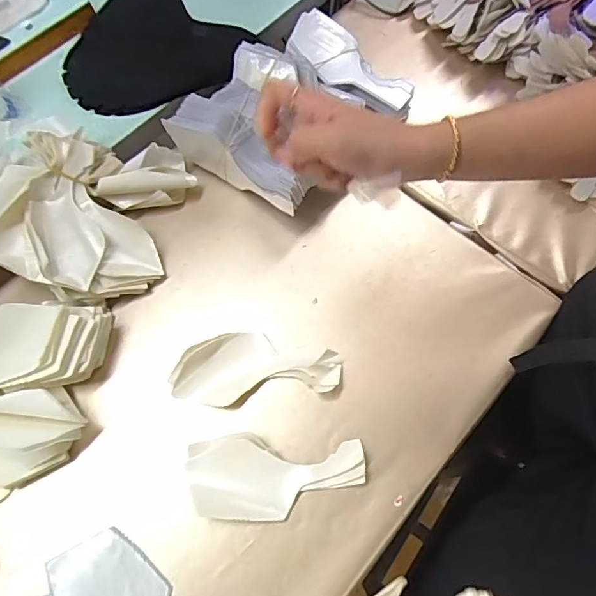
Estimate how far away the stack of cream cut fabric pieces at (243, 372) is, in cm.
54.0
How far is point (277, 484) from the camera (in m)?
0.49
